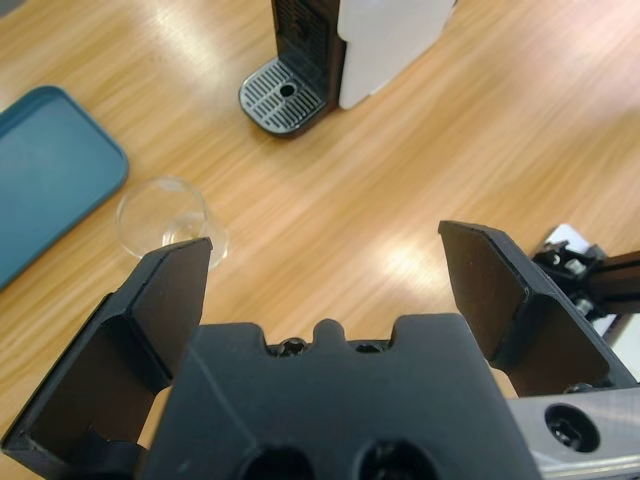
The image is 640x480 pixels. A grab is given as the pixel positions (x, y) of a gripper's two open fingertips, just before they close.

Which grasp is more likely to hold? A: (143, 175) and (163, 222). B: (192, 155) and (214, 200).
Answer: A

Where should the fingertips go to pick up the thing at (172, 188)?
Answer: [[144, 174], [162, 225]]

